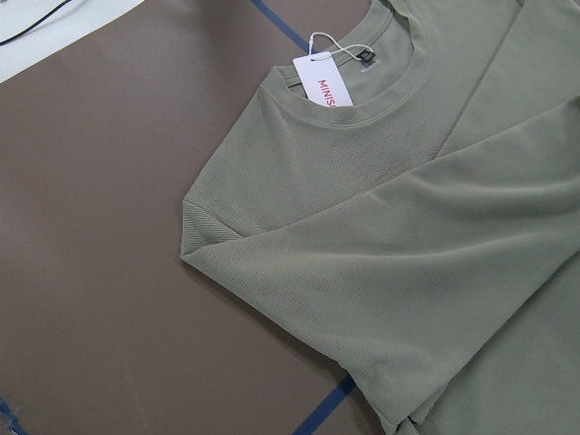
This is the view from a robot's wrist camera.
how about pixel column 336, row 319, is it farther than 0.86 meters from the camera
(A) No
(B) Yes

A

